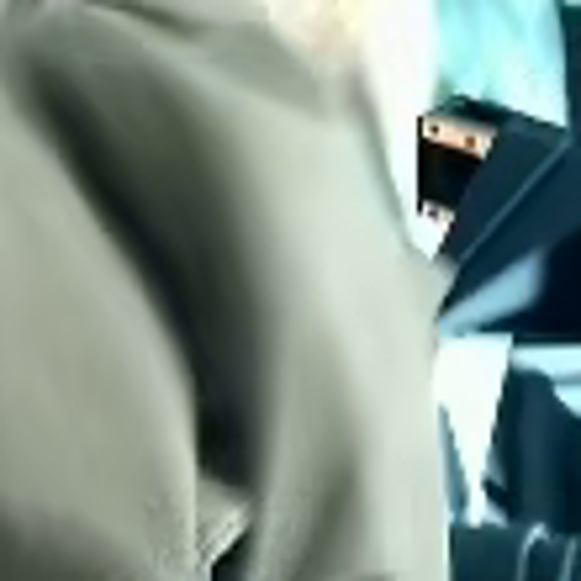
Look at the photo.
depth to the spot at pixel <472, 462>: 89.7 centimetres
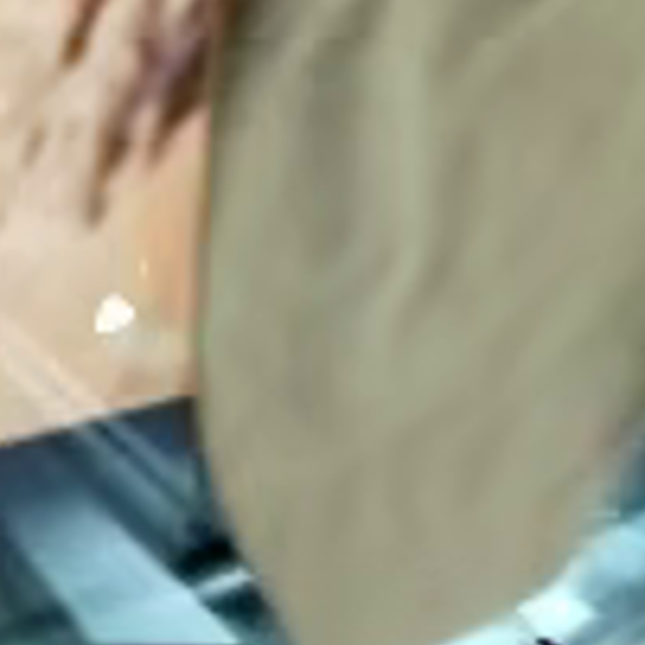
depth to the spot at pixel <379, 35>: 21.3 centimetres
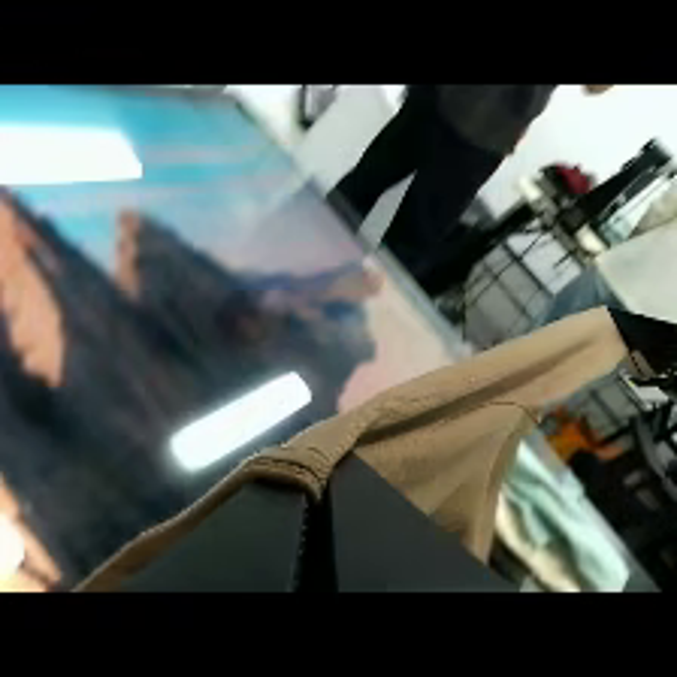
depth to the spot at pixel <258, 228>: 103.3 centimetres
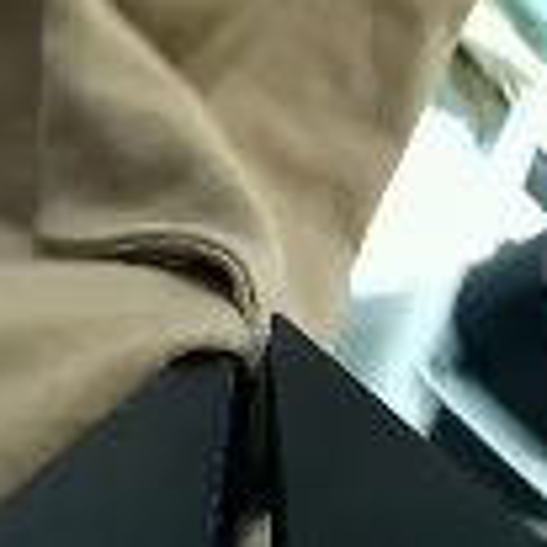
depth to the spot at pixel <406, 220>: 77.1 centimetres
